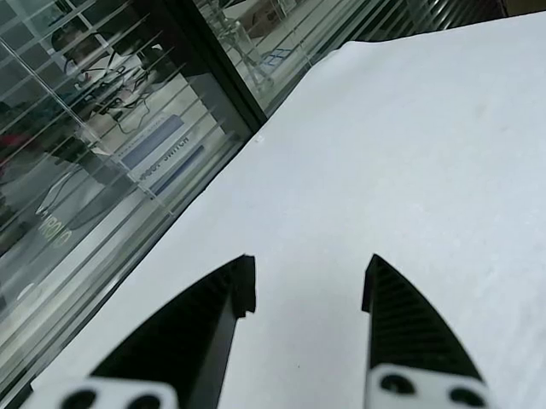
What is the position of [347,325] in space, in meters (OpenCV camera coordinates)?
(0.050, 0.082, 0.260)

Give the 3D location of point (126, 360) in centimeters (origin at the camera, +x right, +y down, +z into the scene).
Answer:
(-3.2, 3.4, 8.4)

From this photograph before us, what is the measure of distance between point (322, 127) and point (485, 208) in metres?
0.217

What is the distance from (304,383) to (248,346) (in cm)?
5.7

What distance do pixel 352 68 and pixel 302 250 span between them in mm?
285

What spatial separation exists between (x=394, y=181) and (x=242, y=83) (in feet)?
1.312

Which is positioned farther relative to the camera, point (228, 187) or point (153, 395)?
point (228, 187)

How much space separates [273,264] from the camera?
333 millimetres

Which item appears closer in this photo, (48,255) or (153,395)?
(153,395)

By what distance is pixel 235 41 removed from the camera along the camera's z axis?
2.214 feet

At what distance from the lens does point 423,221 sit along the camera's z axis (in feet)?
0.934

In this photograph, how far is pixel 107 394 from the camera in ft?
0.233

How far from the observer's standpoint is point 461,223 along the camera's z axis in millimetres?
268

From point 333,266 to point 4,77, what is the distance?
1.537 ft

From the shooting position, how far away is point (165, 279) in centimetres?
39.6

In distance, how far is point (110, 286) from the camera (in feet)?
1.811

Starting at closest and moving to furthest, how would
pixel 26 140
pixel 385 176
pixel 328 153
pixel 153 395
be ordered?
pixel 153 395 → pixel 385 176 → pixel 328 153 → pixel 26 140

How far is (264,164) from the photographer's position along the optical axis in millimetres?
450

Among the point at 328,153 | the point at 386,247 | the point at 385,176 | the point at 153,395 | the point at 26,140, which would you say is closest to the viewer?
the point at 153,395

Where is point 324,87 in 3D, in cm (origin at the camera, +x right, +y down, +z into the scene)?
(6.8, -15.4, 50.6)

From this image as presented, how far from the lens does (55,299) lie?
0.528 m

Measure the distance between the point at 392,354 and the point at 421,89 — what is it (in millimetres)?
367

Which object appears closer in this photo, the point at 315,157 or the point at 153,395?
the point at 153,395
